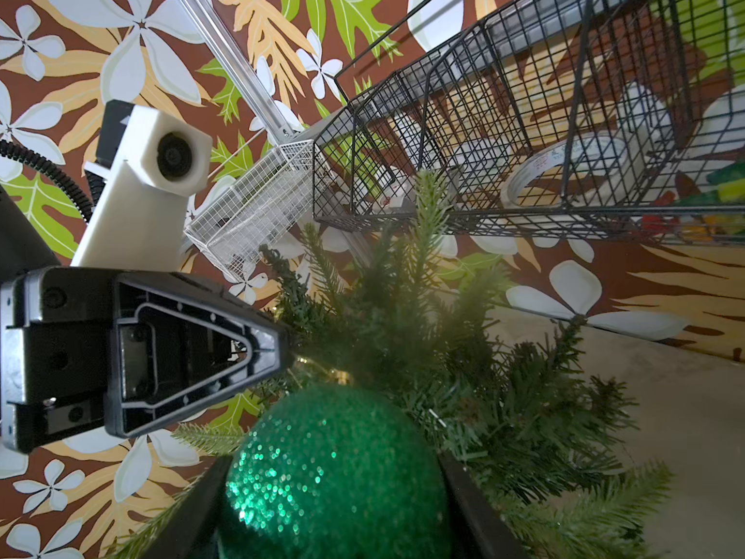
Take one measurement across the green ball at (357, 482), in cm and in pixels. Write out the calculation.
True size: about 5.0 cm
Endpoints: (226, 483), (443, 482)
Size in the image = sqrt((443 - 226)^2 + (483 - 482)^2) = 217 px
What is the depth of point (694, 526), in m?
0.288
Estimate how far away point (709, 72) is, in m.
0.229
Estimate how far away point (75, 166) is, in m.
0.558
